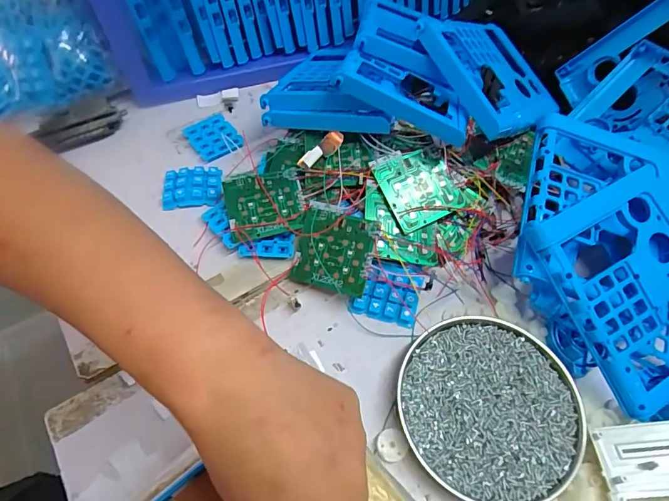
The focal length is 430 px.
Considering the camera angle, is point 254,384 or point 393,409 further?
point 393,409

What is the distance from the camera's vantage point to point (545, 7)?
0.53m

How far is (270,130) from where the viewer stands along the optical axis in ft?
1.66

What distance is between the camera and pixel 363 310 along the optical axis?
378mm

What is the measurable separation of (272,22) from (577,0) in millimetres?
363

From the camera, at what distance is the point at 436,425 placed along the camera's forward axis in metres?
0.33

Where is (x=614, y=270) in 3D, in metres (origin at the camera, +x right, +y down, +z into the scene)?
(0.216, 0.016, 0.328)

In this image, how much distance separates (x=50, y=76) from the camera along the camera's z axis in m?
0.47

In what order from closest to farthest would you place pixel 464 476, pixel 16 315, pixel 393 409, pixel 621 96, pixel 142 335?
1. pixel 142 335
2. pixel 464 476
3. pixel 393 409
4. pixel 621 96
5. pixel 16 315

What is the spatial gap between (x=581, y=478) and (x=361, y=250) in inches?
9.11

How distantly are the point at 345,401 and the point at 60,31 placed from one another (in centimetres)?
49.8

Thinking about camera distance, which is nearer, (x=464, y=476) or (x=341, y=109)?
(x=464, y=476)

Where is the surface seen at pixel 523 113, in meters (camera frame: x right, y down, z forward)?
(0.186, -0.134, 0.417)

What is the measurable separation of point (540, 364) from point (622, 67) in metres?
0.32

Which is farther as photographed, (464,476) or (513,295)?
(513,295)

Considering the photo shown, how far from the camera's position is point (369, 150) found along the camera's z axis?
1.375 feet

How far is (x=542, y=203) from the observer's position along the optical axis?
35.7cm

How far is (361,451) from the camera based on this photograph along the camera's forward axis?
22.6cm

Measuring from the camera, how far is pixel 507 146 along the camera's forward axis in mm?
430

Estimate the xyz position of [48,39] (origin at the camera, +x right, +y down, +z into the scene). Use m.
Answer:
(-0.310, -0.229, 0.461)

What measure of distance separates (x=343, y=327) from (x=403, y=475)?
0.408ft

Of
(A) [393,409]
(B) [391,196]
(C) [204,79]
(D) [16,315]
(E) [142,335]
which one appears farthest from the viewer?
(D) [16,315]

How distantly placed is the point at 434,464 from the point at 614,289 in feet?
0.63
